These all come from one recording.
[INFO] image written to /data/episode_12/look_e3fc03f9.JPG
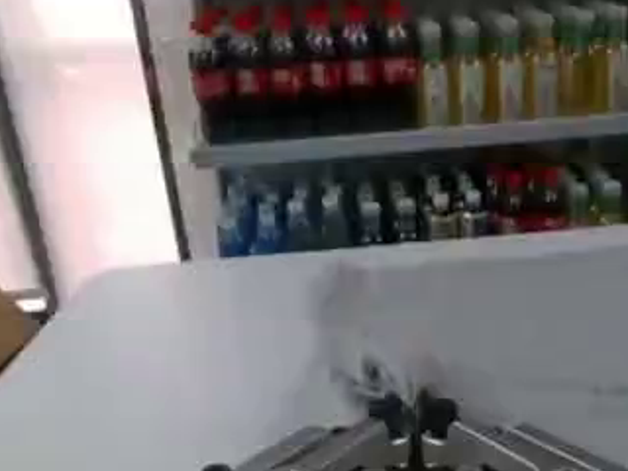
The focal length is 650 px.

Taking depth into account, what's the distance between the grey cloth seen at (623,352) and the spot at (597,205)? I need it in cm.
104 cm
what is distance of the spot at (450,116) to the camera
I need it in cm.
127 cm
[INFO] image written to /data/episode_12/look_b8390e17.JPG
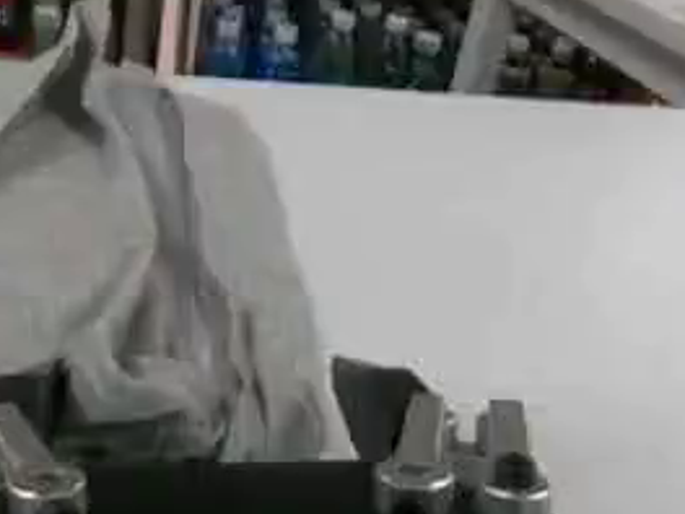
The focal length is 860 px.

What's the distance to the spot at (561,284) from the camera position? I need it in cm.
33 cm
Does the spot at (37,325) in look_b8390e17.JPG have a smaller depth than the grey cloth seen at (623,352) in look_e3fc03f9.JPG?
Yep
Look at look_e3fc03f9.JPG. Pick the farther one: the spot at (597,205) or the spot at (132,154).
The spot at (132,154)
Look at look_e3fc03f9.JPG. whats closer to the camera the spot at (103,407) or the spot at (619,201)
The spot at (103,407)
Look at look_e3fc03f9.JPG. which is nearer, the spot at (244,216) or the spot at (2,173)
The spot at (244,216)
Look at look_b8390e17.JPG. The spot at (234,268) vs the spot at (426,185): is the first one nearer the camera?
Yep
